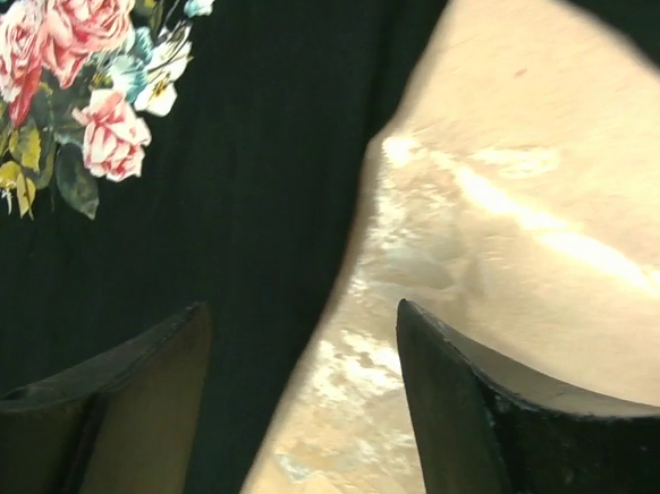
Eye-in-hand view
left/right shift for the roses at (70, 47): left 14 centimeters
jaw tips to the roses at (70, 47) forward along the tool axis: 19 centimeters
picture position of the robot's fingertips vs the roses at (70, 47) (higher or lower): lower
